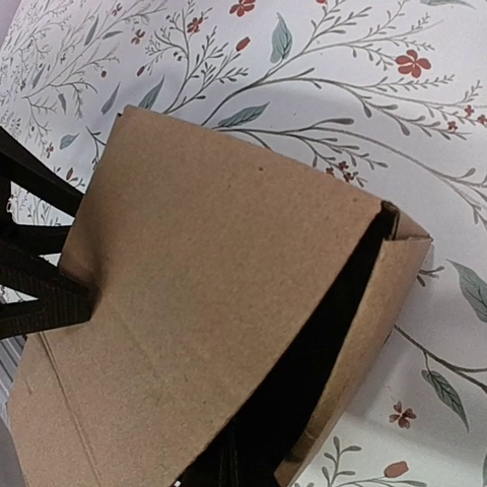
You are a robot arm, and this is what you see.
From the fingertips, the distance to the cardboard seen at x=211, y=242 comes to 0.05 meters.
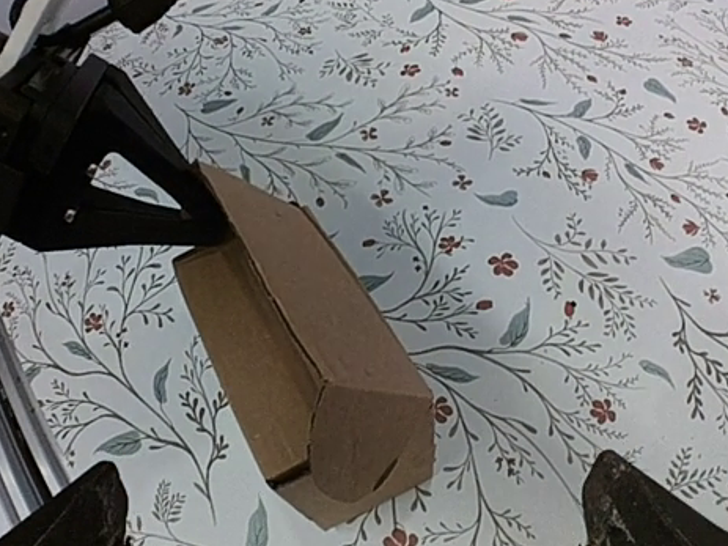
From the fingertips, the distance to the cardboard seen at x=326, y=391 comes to 0.04 meters.
